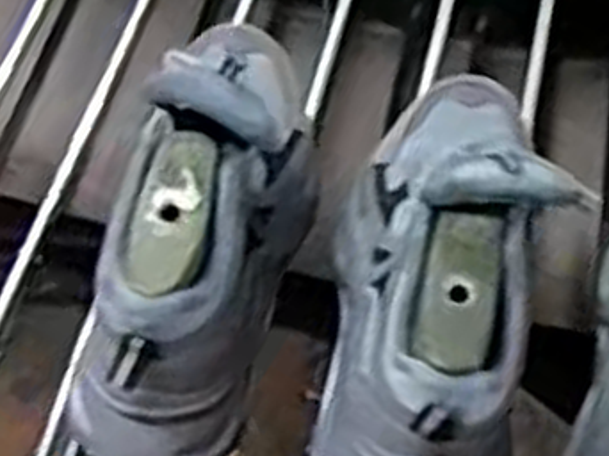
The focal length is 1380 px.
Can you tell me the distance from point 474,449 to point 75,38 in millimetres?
772

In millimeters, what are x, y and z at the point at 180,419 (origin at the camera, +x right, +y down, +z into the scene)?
(-66, 101, 732)

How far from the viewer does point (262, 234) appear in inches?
30.63

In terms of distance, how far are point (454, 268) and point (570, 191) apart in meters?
0.069

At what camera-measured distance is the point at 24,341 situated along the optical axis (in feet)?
4.650

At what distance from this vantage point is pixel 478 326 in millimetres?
670

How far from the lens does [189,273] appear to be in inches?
27.22

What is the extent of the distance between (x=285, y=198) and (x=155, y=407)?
15.0 cm

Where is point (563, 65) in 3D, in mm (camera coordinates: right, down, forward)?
(261, -165, 1399)

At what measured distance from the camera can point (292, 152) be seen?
0.818m

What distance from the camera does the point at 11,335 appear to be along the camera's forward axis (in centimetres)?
140.3

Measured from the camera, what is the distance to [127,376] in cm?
69.3

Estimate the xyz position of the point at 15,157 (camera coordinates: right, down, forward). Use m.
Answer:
(-0.272, -0.066, 1.281)

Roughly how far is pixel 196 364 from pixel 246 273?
62 millimetres

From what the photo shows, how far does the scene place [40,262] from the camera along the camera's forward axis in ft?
4.640

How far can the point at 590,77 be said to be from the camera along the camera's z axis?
4.576ft
